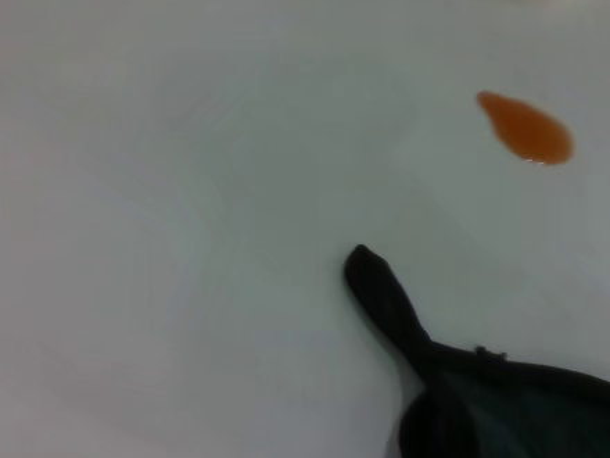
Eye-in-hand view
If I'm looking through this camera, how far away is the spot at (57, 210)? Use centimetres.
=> 30.0
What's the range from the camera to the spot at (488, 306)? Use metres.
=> 0.304
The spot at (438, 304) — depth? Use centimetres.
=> 30.1
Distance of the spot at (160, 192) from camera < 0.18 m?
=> no
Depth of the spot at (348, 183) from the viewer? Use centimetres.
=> 32.3
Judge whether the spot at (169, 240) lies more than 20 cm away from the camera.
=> yes
